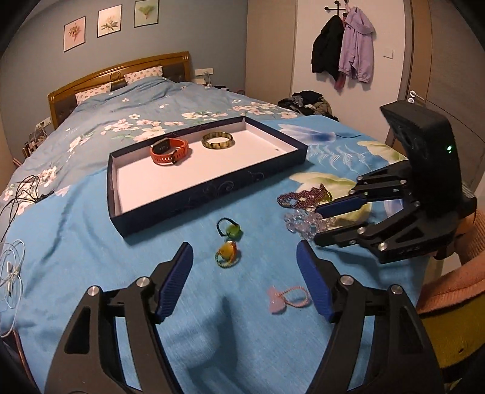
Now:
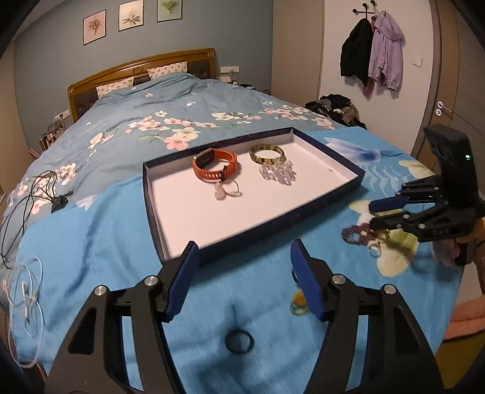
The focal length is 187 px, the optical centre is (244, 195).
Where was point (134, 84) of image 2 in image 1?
[111, 89]
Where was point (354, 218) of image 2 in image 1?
[293, 187]
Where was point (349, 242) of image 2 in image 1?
[285, 206]
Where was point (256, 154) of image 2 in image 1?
[208, 141]
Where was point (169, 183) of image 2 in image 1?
[132, 169]
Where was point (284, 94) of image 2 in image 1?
[257, 94]
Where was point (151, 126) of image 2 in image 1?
[124, 127]
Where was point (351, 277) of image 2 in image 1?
[284, 237]
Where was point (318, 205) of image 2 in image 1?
[253, 174]
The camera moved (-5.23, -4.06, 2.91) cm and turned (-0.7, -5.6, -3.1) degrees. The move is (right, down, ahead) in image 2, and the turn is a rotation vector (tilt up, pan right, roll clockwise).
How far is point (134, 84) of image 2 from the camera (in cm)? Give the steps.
Same point in image 1: (111, 89)
Lens distortion: too large to triangulate
Depth ≈ 145.9 cm
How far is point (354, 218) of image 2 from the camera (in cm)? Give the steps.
Same point in image 1: (293, 187)
Lens distortion: too large to triangulate
Depth ≈ 21.7 cm
